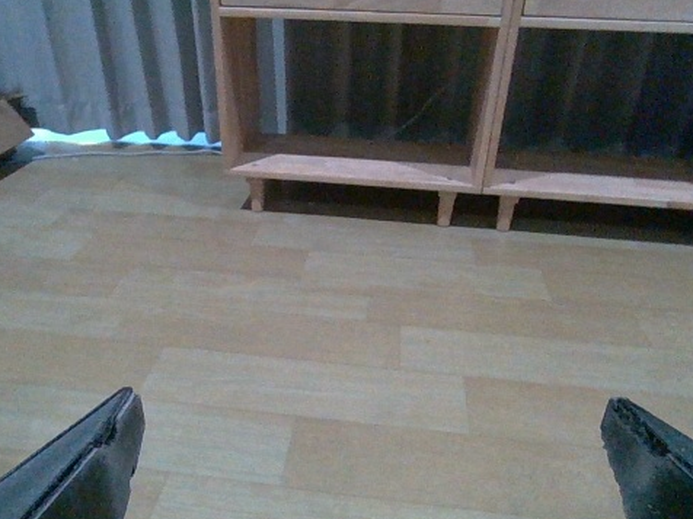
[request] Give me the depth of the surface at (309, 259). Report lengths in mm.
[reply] It's 1217 mm away.
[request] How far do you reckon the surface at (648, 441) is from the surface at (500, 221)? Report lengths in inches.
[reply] Best guess: 52.1 in.
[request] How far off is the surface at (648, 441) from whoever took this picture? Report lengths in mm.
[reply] Looks like 90 mm.
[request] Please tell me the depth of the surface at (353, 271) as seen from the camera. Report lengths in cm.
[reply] Somewhere near 118.1 cm.
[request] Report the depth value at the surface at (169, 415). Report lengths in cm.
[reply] Roughly 80.3 cm.
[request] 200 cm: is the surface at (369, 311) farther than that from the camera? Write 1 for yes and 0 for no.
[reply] 0
